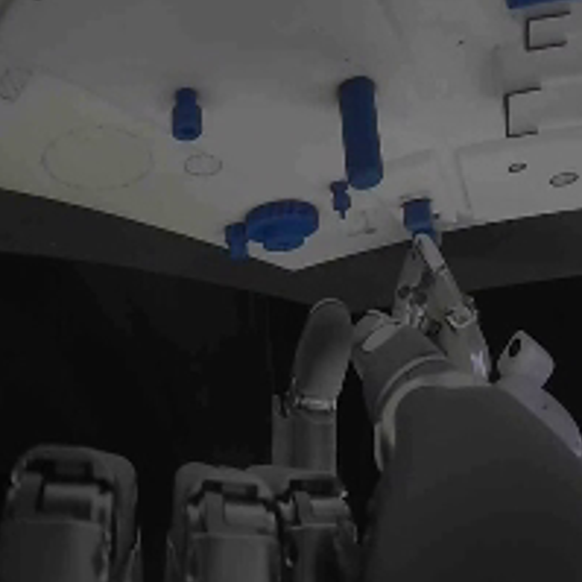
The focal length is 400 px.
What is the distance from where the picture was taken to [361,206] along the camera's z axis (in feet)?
1.07

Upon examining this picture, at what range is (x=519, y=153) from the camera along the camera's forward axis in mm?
234

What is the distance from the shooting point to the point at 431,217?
301 millimetres

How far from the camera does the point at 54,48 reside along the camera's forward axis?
127 mm

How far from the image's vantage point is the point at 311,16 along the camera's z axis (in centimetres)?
13.7

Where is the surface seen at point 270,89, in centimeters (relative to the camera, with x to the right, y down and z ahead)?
(-1.0, -7.1, 17.0)

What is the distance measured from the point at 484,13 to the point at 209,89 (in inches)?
4.59

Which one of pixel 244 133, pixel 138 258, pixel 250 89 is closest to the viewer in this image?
pixel 250 89

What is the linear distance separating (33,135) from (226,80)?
108mm

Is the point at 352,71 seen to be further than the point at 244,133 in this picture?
No

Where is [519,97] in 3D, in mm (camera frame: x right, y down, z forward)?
(101, -78, 162)

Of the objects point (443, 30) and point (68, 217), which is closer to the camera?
point (443, 30)

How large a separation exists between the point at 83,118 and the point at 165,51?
0.230 feet

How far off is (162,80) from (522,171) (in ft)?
0.78

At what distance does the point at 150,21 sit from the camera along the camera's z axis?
5.10 inches

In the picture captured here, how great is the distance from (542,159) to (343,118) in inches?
6.34

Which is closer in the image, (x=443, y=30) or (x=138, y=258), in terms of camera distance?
(x=443, y=30)

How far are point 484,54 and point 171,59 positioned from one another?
0.14m

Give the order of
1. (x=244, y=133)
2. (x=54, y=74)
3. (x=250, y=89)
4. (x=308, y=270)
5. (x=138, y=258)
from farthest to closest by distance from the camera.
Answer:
(x=308, y=270) > (x=138, y=258) > (x=244, y=133) > (x=250, y=89) > (x=54, y=74)

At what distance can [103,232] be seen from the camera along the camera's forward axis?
0.31 meters

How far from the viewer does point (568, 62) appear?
5.58 inches

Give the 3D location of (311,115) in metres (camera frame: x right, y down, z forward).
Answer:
(0.008, -0.069, 0.192)

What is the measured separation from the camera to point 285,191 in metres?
0.29
